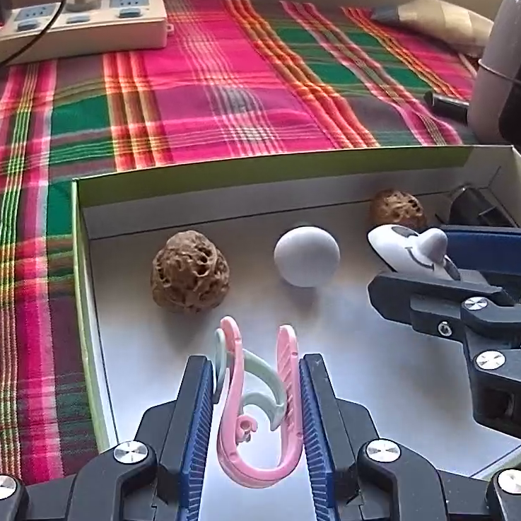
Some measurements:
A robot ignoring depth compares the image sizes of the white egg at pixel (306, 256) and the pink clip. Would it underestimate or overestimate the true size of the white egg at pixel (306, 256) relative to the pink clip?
underestimate
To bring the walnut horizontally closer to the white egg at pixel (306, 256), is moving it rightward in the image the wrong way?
no
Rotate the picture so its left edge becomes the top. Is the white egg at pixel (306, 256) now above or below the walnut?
below
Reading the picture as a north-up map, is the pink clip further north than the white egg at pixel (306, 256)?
no
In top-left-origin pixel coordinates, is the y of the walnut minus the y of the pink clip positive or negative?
negative
